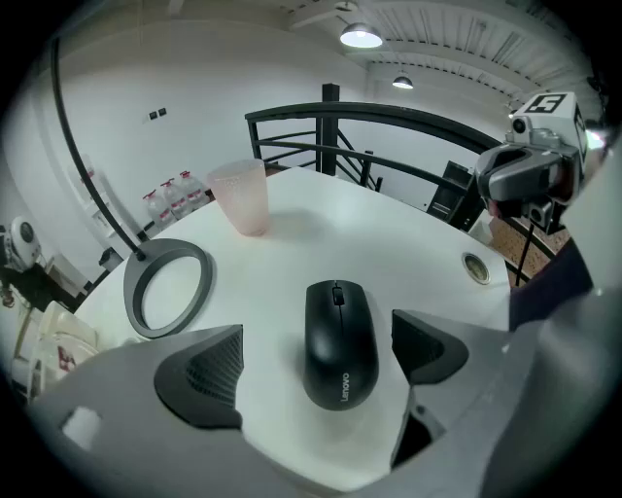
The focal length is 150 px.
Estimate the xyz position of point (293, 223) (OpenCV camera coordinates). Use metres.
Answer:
(-0.033, -0.038, 0.237)

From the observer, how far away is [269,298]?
0.148 meters

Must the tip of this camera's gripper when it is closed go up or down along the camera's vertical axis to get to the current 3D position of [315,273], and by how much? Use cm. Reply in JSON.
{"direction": "up", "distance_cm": 2.1}

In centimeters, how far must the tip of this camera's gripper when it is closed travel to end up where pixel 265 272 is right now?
9.2

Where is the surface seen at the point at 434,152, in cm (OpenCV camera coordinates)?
(250.9, -196.4, 222.2)

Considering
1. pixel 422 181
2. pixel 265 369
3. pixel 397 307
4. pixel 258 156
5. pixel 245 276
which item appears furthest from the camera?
pixel 422 181

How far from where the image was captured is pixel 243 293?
151mm

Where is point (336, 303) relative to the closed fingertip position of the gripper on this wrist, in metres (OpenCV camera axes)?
(0.010, -0.008, 0.001)

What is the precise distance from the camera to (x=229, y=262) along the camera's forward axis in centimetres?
18.0

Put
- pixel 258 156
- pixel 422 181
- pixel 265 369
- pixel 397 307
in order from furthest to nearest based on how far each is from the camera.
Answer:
pixel 422 181 > pixel 258 156 > pixel 397 307 > pixel 265 369

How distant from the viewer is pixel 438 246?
7.99 inches

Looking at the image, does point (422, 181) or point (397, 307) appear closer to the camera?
point (397, 307)

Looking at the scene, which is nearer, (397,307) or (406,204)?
(397,307)

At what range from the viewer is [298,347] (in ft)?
0.378

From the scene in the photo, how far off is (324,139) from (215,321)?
2.144 meters

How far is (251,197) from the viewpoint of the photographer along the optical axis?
17.2 centimetres

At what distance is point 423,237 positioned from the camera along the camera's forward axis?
0.218 meters

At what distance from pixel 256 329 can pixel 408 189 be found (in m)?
3.974

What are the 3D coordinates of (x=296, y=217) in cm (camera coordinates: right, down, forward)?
(-3.0, -5.0, 24.9)

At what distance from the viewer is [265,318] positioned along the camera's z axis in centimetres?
13.3

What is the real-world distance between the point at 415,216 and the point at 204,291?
371 mm

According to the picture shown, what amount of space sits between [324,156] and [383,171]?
2.054 m

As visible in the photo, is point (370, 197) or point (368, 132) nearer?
point (370, 197)

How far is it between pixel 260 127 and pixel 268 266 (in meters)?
2.750

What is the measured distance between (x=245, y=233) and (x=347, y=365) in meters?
0.207

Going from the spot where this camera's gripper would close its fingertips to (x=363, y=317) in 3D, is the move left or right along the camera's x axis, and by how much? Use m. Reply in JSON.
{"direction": "right", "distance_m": 0.031}

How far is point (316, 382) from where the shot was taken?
9.2 cm
